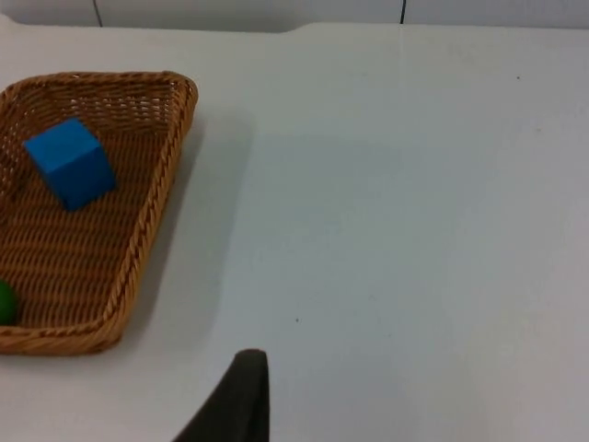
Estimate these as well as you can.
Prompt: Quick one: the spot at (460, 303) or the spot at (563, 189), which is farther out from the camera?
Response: the spot at (563, 189)

